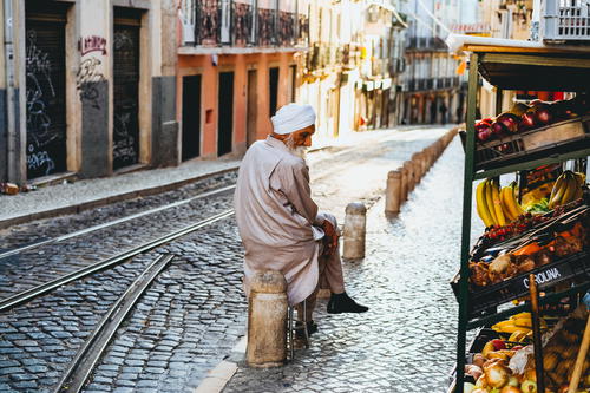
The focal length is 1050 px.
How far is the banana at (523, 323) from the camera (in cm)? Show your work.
Endpoints: (514, 321), (531, 323)
Actual span ≈ 12.3 cm
Span in the image = √((531 − 514)² + (323 − 321)²) = 17 px
Depth = focal length × actual span ÷ span in the image = 1050 × 12.3 ÷ 17 = 759.7 cm
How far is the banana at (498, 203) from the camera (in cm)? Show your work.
Endpoints: (494, 181), (501, 226)
Actual span ≈ 34.7 cm
Span in the image = √((501 − 494)² + (226 − 181)²) = 46 px
Depth = focal length × actual span ÷ span in the image = 1050 × 34.7 ÷ 46 = 792.1 cm
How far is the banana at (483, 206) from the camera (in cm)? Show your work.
Endpoints: (480, 181), (486, 226)
Actual span ≈ 34.4 cm
Span in the image = √((486 − 480)² + (226 − 181)²) = 45 px
Depth = focal length × actual span ÷ span in the image = 1050 × 34.4 ÷ 45 = 802.7 cm
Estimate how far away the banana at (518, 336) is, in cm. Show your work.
Endpoints: (507, 340), (526, 332)
Actual span ≈ 13.5 cm
Span in the image = √((526 − 507)² + (340 − 332)²) = 21 px
Depth = focal length × actual span ÷ span in the image = 1050 × 13.5 ÷ 21 = 675.0 cm
